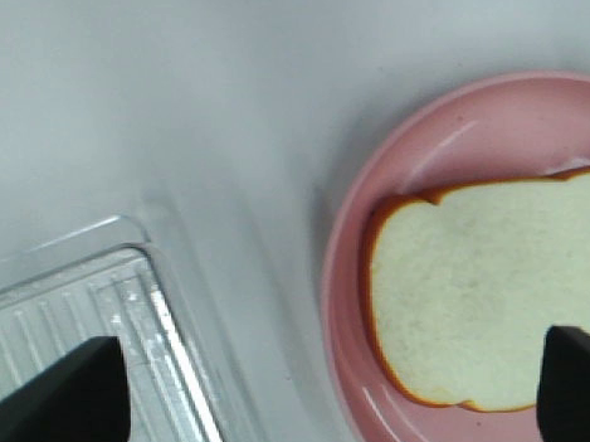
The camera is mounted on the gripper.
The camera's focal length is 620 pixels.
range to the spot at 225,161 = 0.292 metres.
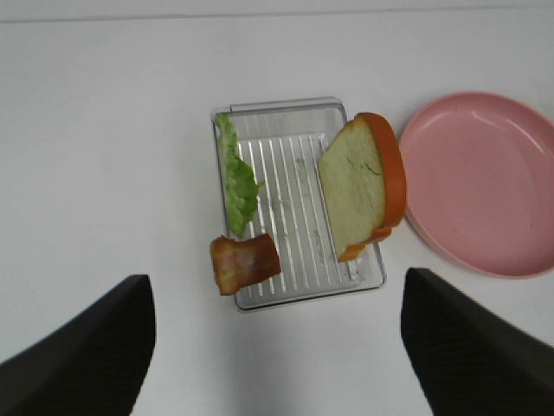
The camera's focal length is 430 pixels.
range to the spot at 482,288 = 0.429 metres.
